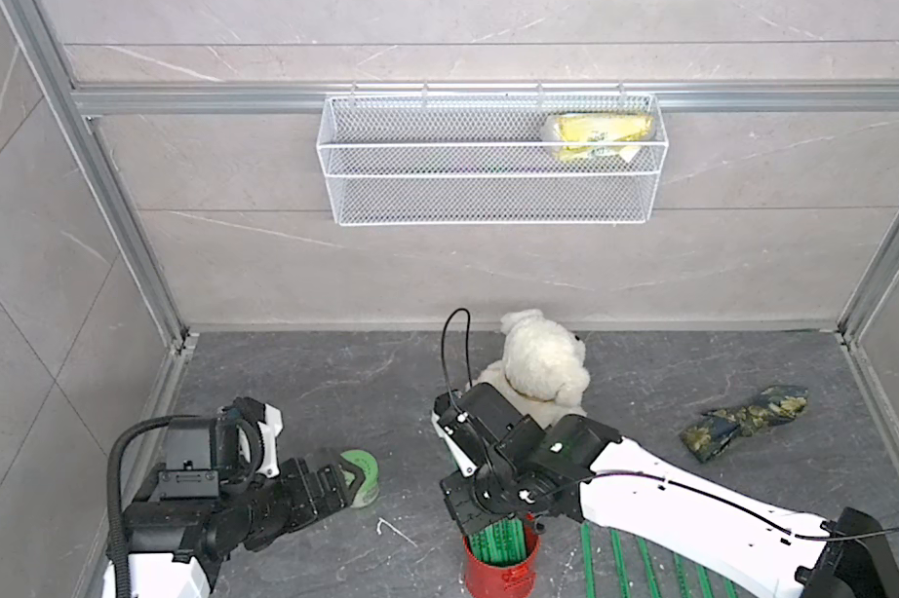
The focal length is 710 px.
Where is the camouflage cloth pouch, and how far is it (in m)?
(705, 439), 1.067 m
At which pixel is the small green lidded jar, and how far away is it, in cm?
(363, 460), 100.2 cm
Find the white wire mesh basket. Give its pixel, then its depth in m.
(590, 158), 0.908 m
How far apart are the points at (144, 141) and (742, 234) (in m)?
0.901
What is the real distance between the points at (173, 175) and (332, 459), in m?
0.584
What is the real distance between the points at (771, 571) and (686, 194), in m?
0.716
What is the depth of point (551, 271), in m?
1.179
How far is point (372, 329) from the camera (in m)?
1.249
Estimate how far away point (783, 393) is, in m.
1.097
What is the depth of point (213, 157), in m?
1.021
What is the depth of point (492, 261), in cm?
115.7
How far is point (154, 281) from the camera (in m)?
1.164
